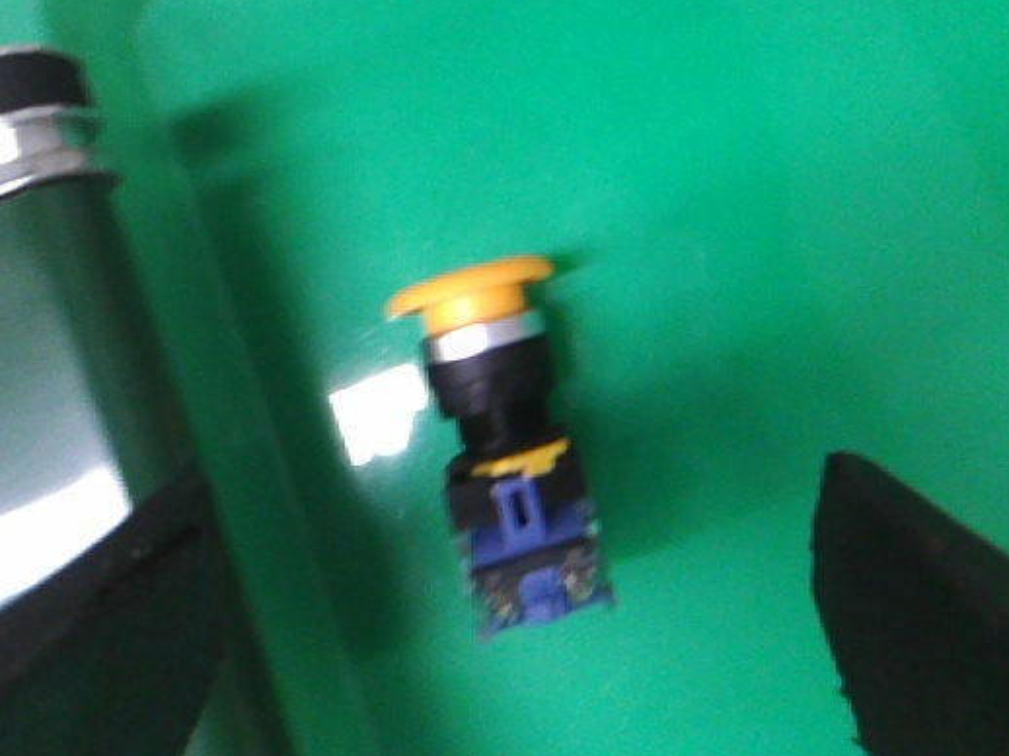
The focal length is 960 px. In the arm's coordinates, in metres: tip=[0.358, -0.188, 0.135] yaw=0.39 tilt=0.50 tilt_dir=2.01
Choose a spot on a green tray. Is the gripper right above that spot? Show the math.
Green tray: pixel (797, 86)
Where the gripper would land: (541, 483)
Error right in the picture ~ 0.068 m
Error up in the picture ~ 0.096 m
Picture right, in the arm's axes = (cos(yaw), sin(yaw)) = (cos(0.39), sin(0.39)) = (0.925, 0.380)
Picture up, in the arm's axes = (-sin(yaw), cos(yaw)) = (-0.380, 0.925)
Move = error right * picture right + error up * picture up = 0.068 * (0.925, 0.380) + 0.096 * (-0.380, 0.925) = (0.026, 0.115) m
Goal = tip + move = (0.358, -0.188) + (0.026, 0.115) = (0.384, -0.073) m
Length of the move = sqrt(0.026**2 + 0.115**2) = 0.118 m
Lined up (within 0.02 m)? 0.118 >= 0.02, so no
